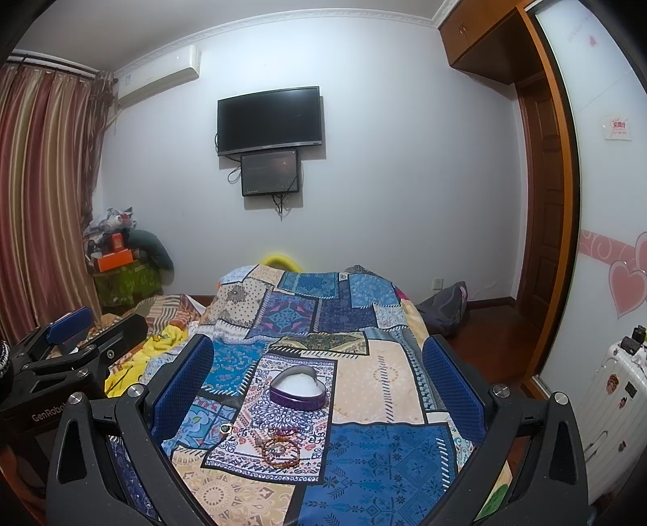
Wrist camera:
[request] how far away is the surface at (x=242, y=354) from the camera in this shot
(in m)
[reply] 0.57m
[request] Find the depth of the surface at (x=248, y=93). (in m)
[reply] 1.44m
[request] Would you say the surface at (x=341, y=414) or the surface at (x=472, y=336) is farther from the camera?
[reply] The surface at (x=472, y=336)
